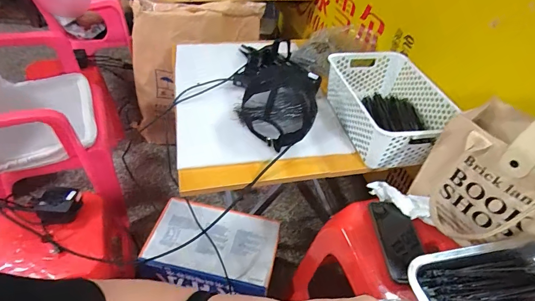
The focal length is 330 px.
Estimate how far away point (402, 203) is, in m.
0.648
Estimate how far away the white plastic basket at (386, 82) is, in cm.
76.8
